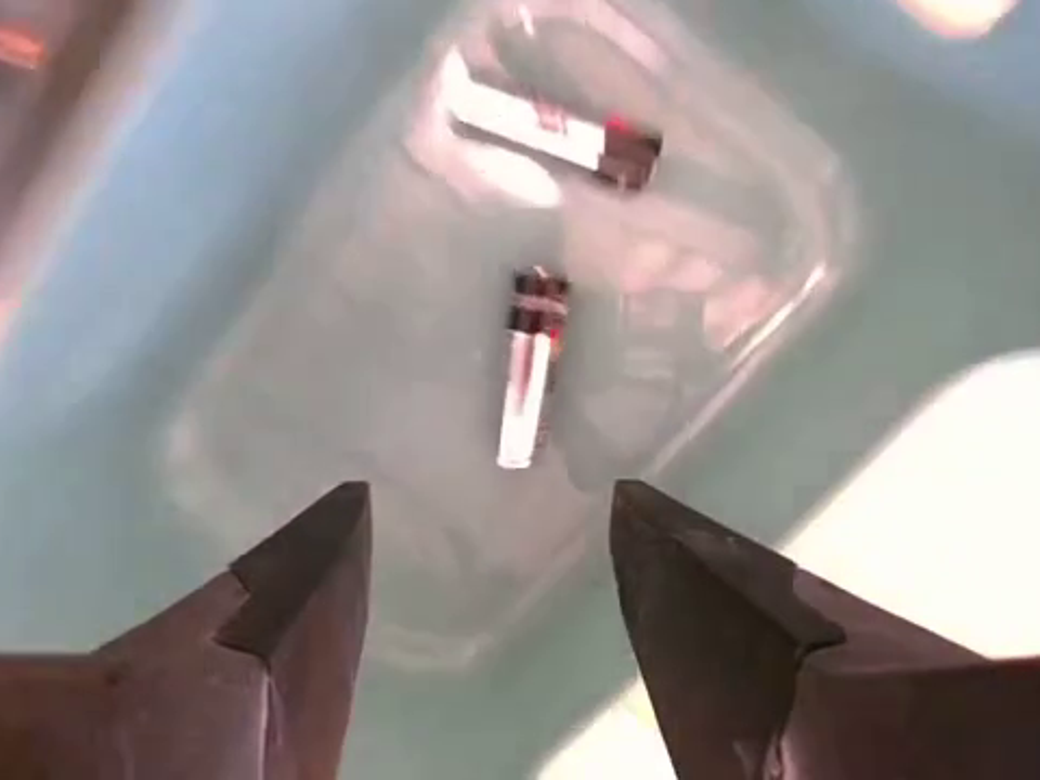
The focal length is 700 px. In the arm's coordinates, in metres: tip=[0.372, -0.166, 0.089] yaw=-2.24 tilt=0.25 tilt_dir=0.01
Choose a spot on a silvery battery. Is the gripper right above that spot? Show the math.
Silvery battery: at (527, 371)
Where the gripper would land: (506, 417)
Error right in the image: about 0.006 m
Error up in the image: about 0.012 m
Image right, in the arm's axes = (cos(yaw), sin(yaw)) = (cos(-2.24), sin(-2.24)) = (-0.620, -0.784)
Image up, in the arm's axes = (-sin(yaw), cos(yaw)) = (0.784, -0.620)
Move = error right * image right + error up * image up = 0.006 * (-0.620, -0.784) + 0.012 * (0.784, -0.620) = (0.006, -0.012) m
Target = tip + move = (0.372, -0.166) + (0.006, -0.012) = (0.378, -0.178) m
Length of the move = sqrt(0.006^2 + (-0.012)^2) = 0.013 m
Lined up (within 0.02 m)? 0.013 < 0.02, so yes
